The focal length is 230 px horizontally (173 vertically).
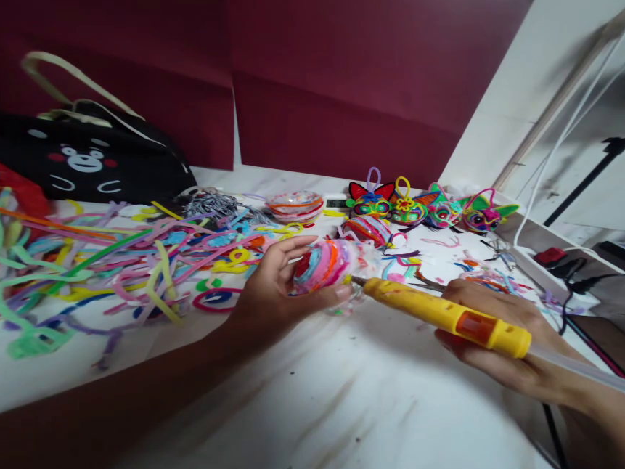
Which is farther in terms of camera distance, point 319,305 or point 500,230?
point 500,230

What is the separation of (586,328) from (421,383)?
289mm

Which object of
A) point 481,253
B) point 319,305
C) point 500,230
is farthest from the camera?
point 500,230

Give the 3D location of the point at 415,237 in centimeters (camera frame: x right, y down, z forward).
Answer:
(23.4, 0.9, 47.8)

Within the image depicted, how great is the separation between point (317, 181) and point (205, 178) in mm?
270

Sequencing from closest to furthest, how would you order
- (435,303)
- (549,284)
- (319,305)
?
(435,303) < (319,305) < (549,284)

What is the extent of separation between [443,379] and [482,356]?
139 millimetres

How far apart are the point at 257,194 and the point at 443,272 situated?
50.4 cm

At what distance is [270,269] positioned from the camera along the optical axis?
0.683ft

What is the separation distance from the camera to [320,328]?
270 mm

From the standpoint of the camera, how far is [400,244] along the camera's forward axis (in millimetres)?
423

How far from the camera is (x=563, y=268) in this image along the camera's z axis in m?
0.308

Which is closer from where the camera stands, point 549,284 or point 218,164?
point 549,284

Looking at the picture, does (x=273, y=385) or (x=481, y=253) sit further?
(x=481, y=253)

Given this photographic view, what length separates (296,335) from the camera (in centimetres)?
26.3

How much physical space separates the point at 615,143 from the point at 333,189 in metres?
0.660

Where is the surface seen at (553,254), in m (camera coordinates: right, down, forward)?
(0.443, 0.047, 0.326)

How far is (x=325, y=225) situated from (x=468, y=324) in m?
0.412

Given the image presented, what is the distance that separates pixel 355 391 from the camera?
20.5 centimetres

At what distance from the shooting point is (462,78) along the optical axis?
423 mm

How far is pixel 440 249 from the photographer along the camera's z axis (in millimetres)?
426

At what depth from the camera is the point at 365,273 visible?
7.57 inches

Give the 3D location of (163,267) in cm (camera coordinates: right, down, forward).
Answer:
(-17.1, 5.2, 32.0)
